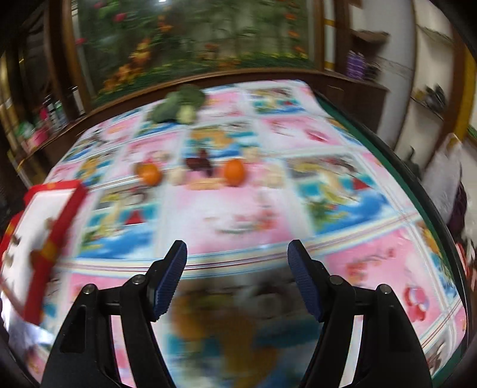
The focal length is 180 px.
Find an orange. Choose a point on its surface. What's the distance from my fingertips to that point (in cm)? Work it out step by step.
Where the fingertips would meet: pixel (237, 247), depth ≈ 12.9 cm
Orange: pixel (234, 170), depth ≈ 19.6 cm
Ahead = object depth − fingertip depth = 19.6 − 12.9 = 6.7 cm
Right of the fingertips ≈ -0.3 cm
Down from the fingertips ≈ -6.5 cm
Distance = √(ahead² + right² + down²) = √(6.7² + (-0.3)² + (-6.5)²) = 9.3 cm
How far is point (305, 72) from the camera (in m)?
0.935
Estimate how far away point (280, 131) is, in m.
0.298
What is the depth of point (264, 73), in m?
0.955
